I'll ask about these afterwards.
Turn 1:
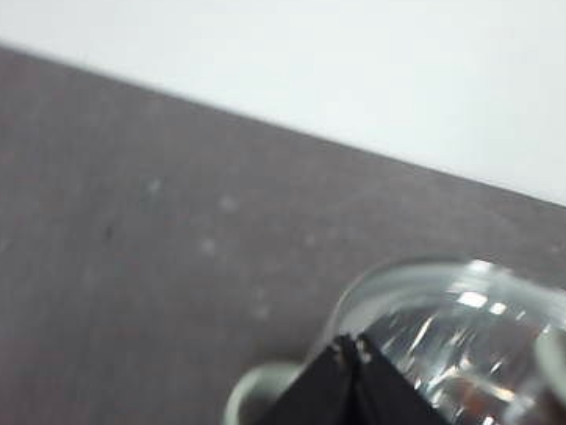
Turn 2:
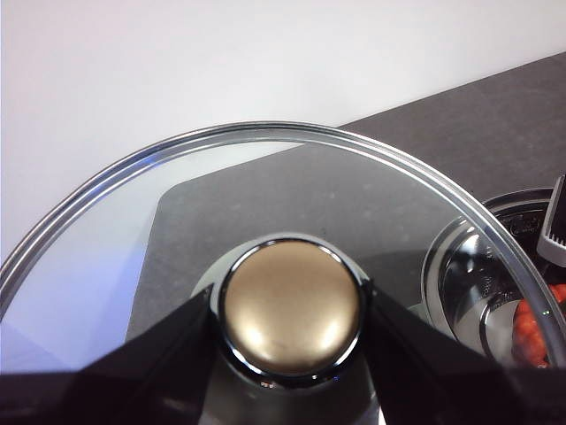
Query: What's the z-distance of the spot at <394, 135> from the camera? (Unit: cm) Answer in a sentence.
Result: Measured from the camera, the spot at <394, 135> is 79.0 cm away.
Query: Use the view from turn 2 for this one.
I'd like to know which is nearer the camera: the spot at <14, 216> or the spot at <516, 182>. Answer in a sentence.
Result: The nearer to the camera, of the spot at <14, 216> and the spot at <516, 182>, is the spot at <516, 182>.
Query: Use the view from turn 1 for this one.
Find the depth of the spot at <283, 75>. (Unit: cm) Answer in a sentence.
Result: The spot at <283, 75> is at a depth of 77.3 cm.
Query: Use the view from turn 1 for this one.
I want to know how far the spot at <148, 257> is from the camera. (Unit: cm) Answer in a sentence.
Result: The spot at <148, 257> sits 53.1 cm from the camera.
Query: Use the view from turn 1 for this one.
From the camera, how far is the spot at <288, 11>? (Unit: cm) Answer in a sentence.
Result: In camera coordinates, the spot at <288, 11> has a depth of 73.5 cm.
